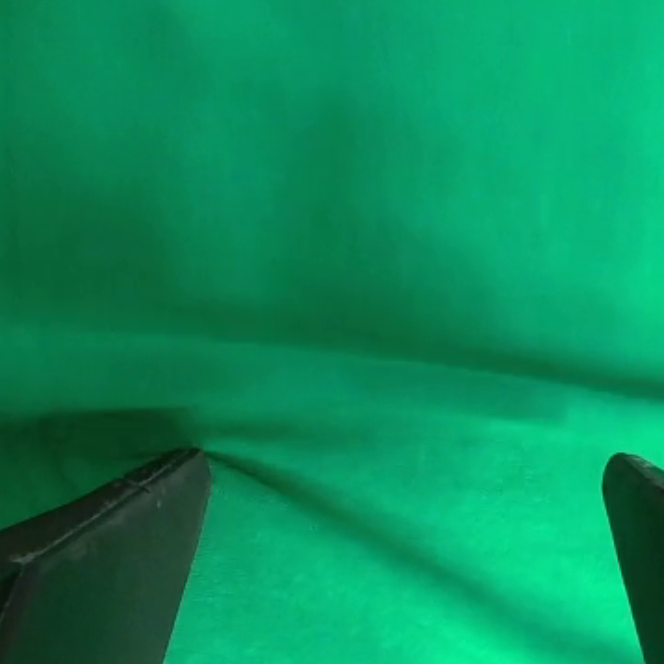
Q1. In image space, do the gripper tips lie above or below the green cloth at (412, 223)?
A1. below

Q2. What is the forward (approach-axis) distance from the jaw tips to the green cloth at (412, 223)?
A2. ~1.8 inches

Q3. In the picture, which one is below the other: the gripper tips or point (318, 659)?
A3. point (318, 659)

